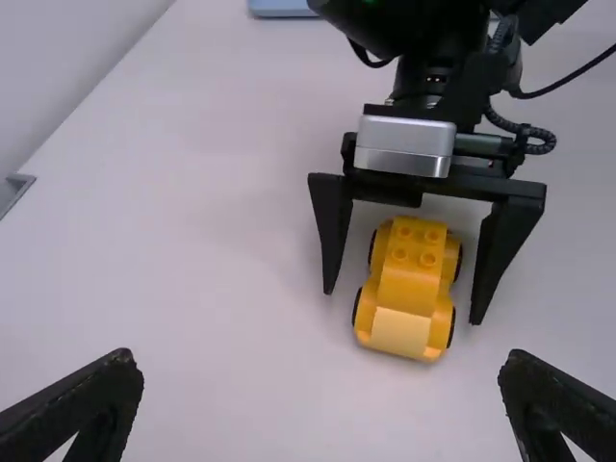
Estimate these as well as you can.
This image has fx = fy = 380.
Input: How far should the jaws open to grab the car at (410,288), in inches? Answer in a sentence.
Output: The car at (410,288) measures 1.9 inches across.
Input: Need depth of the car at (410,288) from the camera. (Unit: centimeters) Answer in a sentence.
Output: The distance between the lens and the car at (410,288) is 21.2 centimeters.
